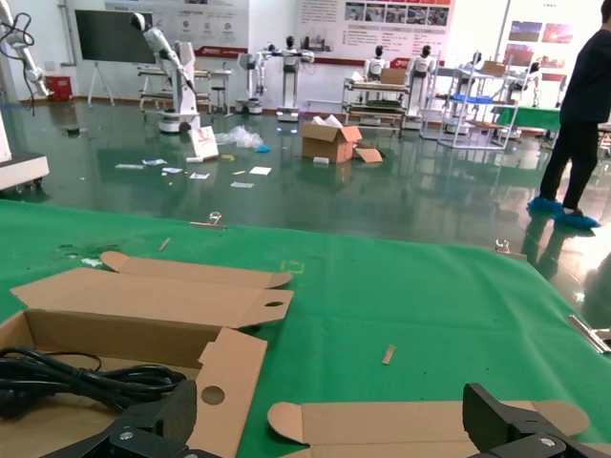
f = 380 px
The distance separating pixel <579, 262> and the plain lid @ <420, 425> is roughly 258 centimeters.
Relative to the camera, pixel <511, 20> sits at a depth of 497 centimeters.
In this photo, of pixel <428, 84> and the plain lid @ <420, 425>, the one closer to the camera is the plain lid @ <420, 425>.
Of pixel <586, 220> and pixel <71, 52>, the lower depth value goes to pixel <586, 220>.
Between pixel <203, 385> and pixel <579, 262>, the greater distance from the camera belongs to pixel <579, 262>.
